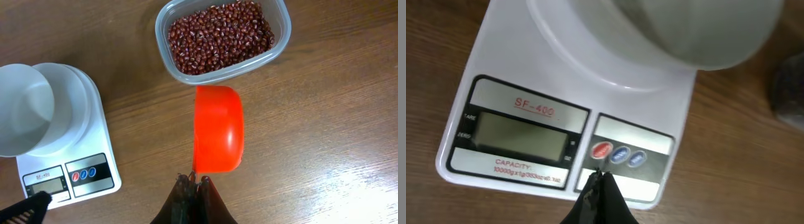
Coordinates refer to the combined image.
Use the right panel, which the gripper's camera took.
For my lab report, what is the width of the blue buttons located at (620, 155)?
Approx. 1.5 centimeters
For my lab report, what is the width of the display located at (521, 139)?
Approx. 1.8 centimeters
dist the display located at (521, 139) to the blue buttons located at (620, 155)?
Approx. 6.7 centimeters
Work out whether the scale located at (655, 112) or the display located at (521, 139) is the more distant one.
The scale
